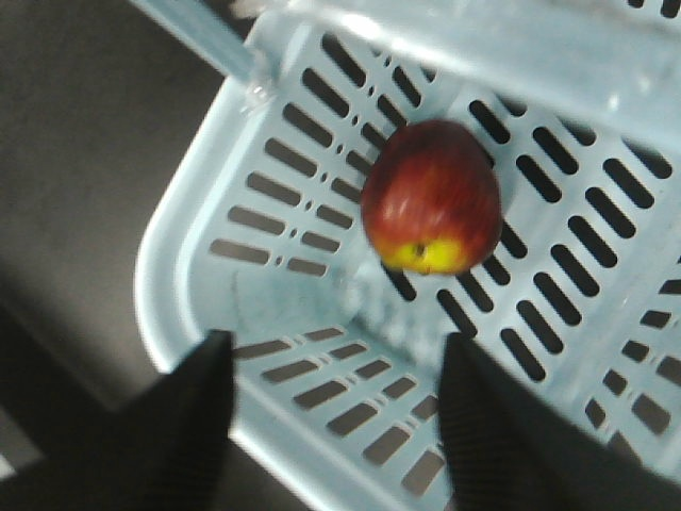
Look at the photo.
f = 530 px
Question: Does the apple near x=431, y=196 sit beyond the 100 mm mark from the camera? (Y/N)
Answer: Y

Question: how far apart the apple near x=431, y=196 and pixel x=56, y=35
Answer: 404 mm

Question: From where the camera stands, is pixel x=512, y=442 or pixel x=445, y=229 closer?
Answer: Pixel x=512, y=442

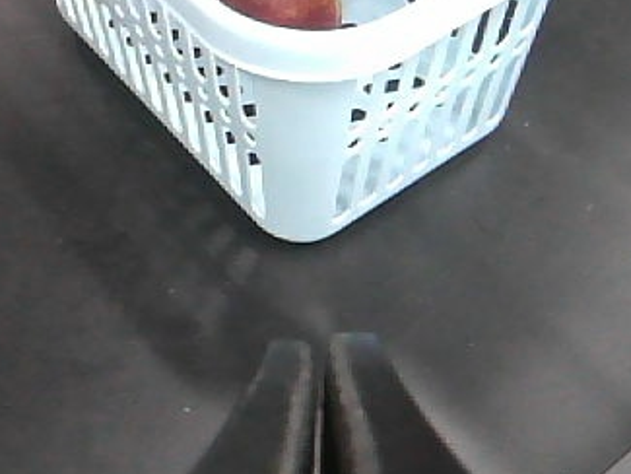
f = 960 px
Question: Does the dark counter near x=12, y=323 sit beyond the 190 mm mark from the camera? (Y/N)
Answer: Y

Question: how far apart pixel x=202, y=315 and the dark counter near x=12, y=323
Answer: 81 mm

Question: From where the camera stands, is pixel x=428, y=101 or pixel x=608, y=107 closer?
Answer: Pixel x=428, y=101

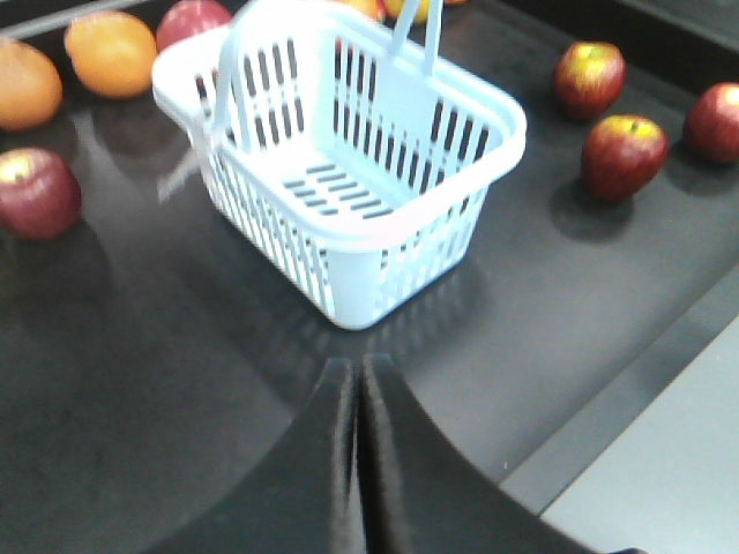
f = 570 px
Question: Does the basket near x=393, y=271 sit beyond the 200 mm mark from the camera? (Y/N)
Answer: Y

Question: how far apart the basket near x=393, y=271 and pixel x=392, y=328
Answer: 73 mm

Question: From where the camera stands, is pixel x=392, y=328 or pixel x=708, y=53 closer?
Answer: Pixel x=392, y=328

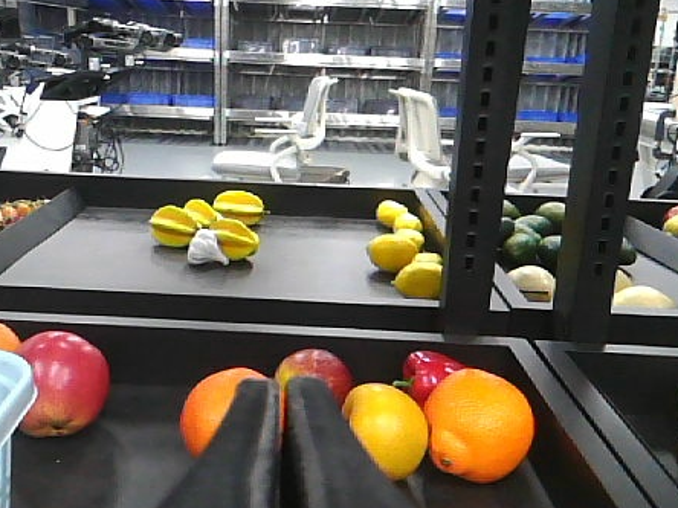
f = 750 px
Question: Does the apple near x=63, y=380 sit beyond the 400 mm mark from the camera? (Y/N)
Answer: Y

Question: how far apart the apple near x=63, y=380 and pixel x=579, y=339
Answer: 538 mm

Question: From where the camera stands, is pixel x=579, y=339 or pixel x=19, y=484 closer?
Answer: Pixel x=19, y=484

